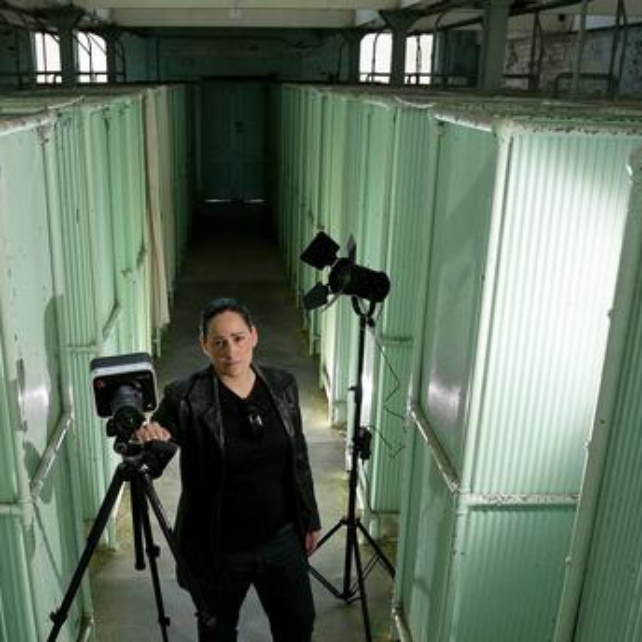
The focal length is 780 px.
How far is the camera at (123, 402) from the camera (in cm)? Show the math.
Edges: (123, 353), (123, 442)
Real span ≈ 30.0 cm
Apparent span = 442 - 353 = 89 px
Distance = focal length × real span / apparent span = 780 × 30.0 / 89 = 262.9 cm
